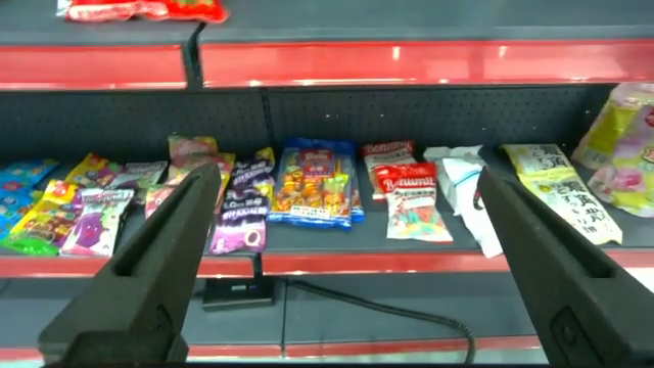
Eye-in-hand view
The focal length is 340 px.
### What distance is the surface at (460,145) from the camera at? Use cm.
77.7 cm

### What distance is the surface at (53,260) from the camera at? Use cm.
62.7 cm

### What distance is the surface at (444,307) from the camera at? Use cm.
91.4 cm

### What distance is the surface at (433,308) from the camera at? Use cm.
91.2 cm

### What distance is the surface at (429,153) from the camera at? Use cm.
72.9 cm

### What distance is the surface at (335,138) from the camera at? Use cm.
74.8 cm

